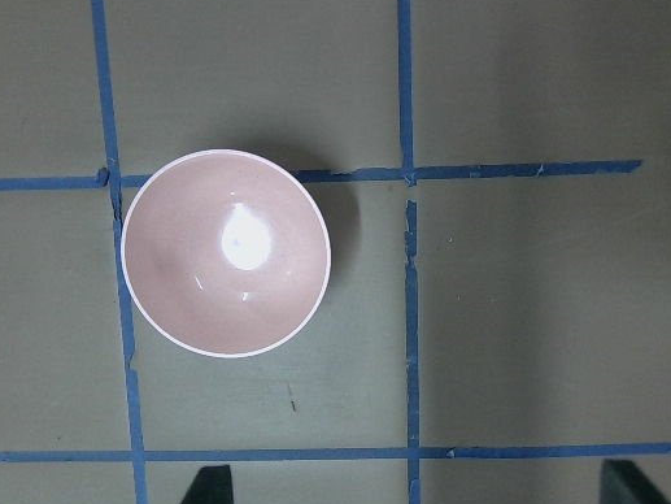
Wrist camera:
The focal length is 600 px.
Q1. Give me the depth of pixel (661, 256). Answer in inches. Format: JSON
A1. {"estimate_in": 18.6}

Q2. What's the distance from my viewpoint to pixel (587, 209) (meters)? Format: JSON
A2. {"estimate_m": 0.474}

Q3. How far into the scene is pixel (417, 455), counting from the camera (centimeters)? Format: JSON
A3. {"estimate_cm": 51.3}

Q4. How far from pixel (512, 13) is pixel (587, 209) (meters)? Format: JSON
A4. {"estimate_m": 0.165}

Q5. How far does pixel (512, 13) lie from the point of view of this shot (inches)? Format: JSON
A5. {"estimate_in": 18.1}

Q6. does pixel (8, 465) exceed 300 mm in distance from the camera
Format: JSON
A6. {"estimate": true}

